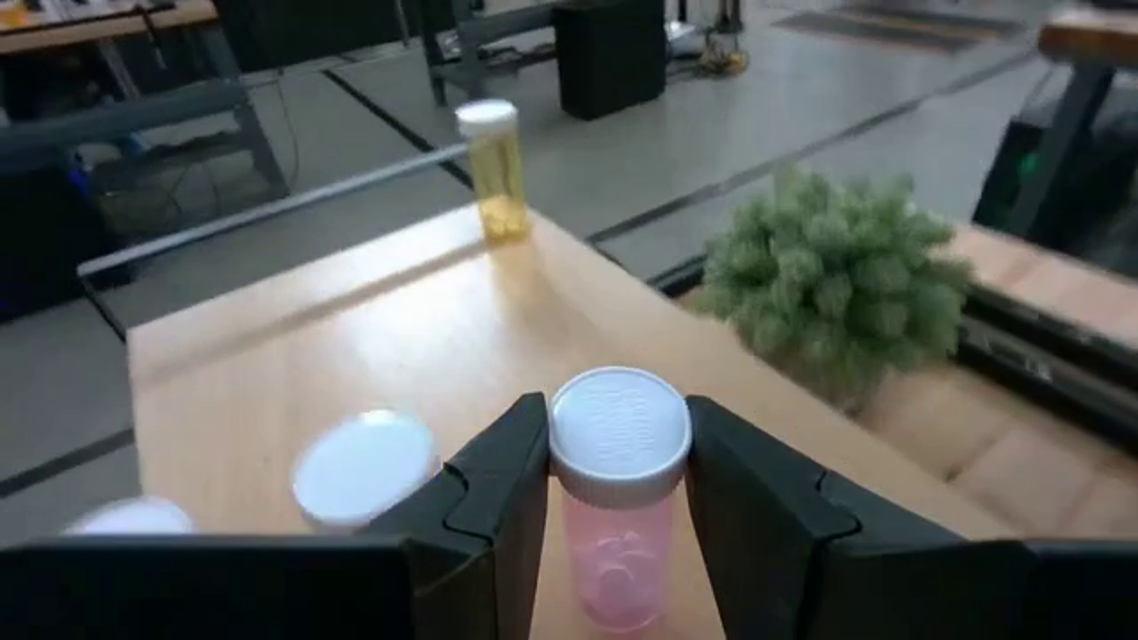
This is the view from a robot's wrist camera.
yellow bottle (x, y) - x=493, y=168
